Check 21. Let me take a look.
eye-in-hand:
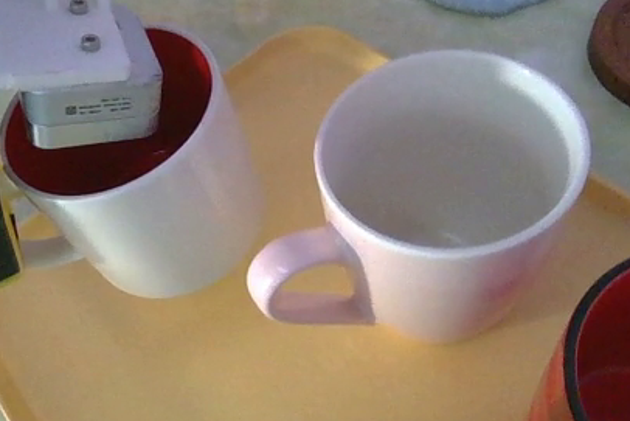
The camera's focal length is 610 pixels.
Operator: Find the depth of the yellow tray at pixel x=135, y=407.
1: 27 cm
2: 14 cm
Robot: 1
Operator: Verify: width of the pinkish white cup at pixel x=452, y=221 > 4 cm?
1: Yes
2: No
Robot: 1
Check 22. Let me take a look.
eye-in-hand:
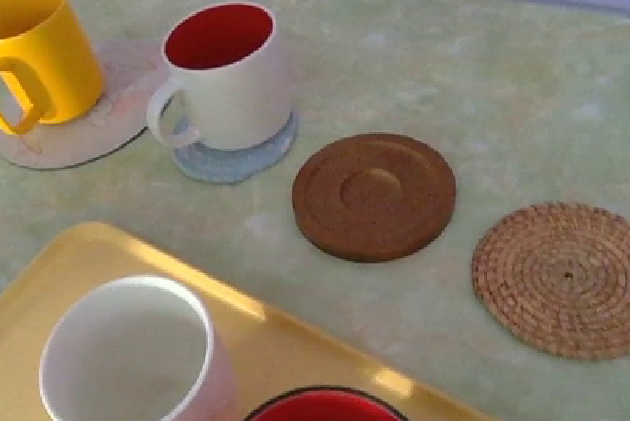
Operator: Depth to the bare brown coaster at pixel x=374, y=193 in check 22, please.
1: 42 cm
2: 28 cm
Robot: 1
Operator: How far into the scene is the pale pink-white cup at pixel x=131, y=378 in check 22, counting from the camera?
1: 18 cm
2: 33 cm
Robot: 2
